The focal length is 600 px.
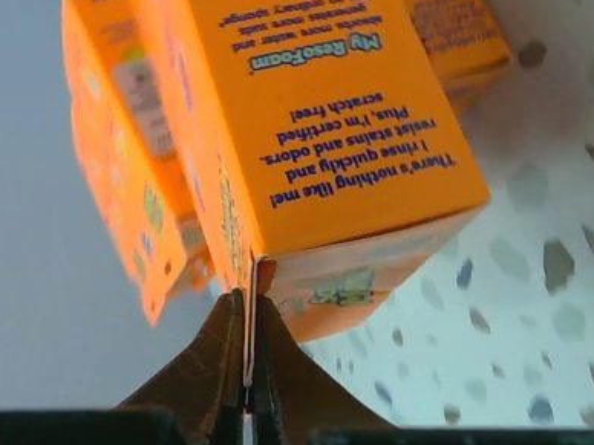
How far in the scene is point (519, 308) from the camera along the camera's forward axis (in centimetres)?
22.4

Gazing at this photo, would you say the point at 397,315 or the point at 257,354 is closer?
the point at 257,354

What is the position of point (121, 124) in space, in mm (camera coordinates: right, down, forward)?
(-86, -48, 290)

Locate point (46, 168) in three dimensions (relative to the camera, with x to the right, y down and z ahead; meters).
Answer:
(-0.254, -0.055, 0.596)

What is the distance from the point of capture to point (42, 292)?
57.5 cm

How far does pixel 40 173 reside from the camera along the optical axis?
0.593 meters

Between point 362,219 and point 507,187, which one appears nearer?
point 362,219

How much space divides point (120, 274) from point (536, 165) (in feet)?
1.609

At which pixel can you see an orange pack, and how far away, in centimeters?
(290, 63), 10.5 centimeters

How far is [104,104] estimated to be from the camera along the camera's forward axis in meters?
0.305

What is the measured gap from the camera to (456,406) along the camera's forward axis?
0.282 metres

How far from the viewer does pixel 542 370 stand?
0.225 m

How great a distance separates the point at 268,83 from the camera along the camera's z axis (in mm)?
104

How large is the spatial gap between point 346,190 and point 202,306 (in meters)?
0.552

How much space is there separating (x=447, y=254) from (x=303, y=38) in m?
0.160

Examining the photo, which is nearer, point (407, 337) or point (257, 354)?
point (257, 354)

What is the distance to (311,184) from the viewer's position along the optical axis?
0.099 m

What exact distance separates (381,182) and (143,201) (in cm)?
23.6
